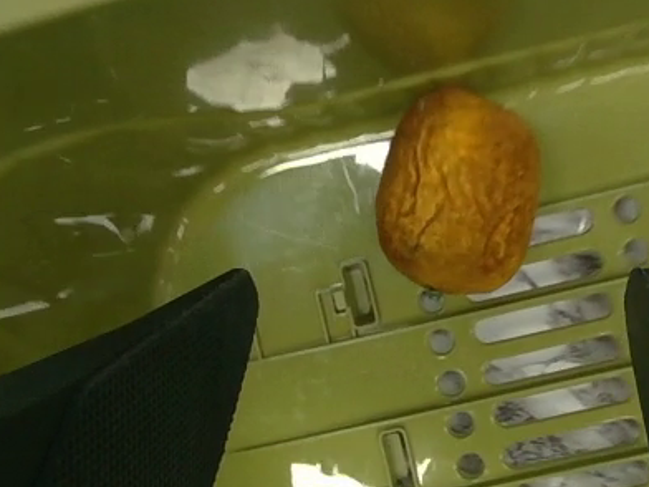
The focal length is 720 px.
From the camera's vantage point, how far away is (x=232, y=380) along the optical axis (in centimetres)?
14.2

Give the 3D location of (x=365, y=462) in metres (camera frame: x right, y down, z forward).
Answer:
(0.016, 0.081, 0.273)

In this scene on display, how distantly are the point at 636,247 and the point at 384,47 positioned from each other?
0.124m

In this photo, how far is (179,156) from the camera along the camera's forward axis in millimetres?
247

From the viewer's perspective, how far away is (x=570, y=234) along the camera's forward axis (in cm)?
24.9

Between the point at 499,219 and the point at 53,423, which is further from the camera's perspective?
the point at 499,219

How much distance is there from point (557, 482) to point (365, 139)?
0.144 metres

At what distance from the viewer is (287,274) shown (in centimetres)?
27.6

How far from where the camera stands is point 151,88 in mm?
183

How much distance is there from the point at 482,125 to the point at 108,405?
15.1 cm

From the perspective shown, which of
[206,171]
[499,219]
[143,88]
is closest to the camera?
[143,88]

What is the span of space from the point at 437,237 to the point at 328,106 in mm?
57

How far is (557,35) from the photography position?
203mm

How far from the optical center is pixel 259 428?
0.283 meters

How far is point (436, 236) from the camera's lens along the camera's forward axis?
0.216 m

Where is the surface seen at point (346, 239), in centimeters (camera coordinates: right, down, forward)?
(0.9, -0.2, 27.0)

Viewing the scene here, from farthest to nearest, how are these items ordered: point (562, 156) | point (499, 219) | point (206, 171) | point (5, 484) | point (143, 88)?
point (206, 171), point (562, 156), point (499, 219), point (143, 88), point (5, 484)

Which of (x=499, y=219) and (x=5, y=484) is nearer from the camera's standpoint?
(x=5, y=484)

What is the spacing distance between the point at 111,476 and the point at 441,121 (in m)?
0.151

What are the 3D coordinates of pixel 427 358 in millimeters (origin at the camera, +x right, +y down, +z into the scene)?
(39, 42, 267)

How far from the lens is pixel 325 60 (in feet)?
0.617

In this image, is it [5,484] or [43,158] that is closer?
[5,484]

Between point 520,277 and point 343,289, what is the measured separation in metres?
0.066
